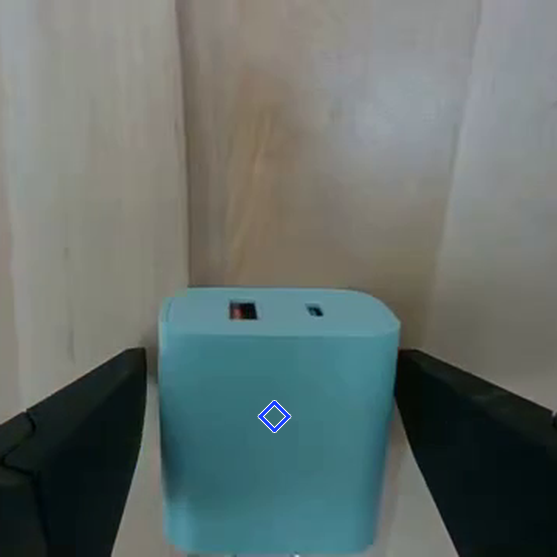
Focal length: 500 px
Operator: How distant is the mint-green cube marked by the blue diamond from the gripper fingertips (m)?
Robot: 0.023
